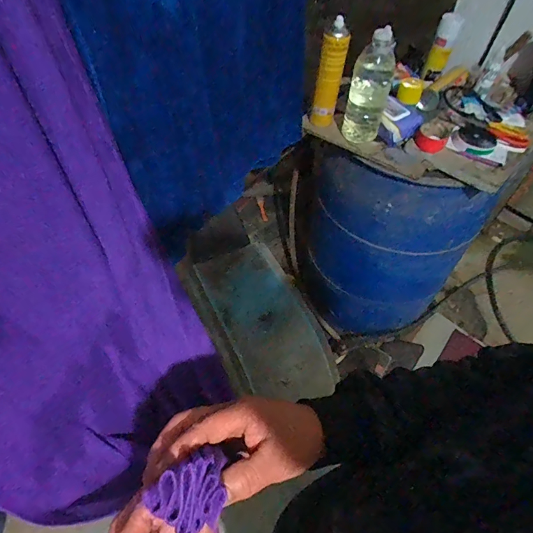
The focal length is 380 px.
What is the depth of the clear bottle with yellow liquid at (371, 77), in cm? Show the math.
Endpoints: (386, 25), (359, 144)
Physical size ~ 30.5 cm
Size in pixels = sqrt((386 - 359)**2 + (144 - 25)**2) = 122 px
Depth = focal length * physical size / size in pixels = 380 * 30.5 / 122 = 95.0 cm
